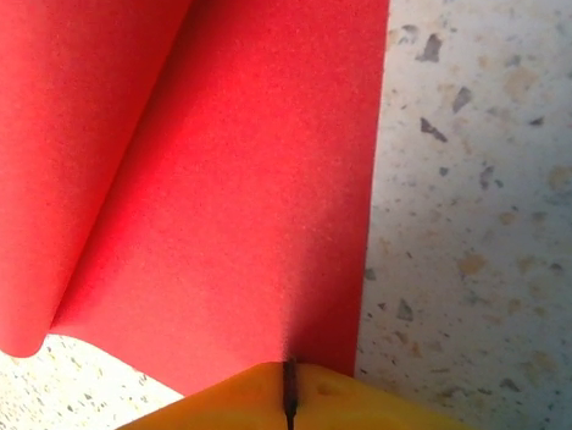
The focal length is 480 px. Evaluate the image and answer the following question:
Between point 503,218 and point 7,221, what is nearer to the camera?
point 503,218

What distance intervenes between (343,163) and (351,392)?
0.120ft

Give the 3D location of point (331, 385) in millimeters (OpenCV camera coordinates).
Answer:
(8, 28, 80)

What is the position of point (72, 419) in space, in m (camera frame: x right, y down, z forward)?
(-0.074, 0.070, 0.164)

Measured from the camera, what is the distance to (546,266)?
0.061 meters

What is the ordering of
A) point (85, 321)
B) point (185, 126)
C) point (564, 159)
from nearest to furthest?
1. point (564, 159)
2. point (185, 126)
3. point (85, 321)

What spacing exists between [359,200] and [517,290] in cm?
2.5

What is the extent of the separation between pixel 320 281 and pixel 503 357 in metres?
0.030

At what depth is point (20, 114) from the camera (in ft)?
0.236

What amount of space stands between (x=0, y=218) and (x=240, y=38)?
2.29 inches

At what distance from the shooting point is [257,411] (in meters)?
0.071

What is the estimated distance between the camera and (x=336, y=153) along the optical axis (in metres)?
0.070

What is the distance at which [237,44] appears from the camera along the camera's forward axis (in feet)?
0.234

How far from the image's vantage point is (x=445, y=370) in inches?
2.93

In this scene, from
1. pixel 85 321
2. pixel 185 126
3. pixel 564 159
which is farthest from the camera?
pixel 85 321

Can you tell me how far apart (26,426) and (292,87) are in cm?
19.3

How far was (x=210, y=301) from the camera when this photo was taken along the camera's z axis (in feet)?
0.320

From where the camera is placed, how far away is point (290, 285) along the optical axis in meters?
0.084

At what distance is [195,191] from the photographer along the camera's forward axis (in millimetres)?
87

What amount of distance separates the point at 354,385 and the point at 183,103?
0.055 metres

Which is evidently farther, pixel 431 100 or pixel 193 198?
pixel 193 198

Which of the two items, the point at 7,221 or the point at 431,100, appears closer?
the point at 431,100

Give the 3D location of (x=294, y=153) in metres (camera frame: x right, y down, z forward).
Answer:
(0.001, -0.009, 0.074)
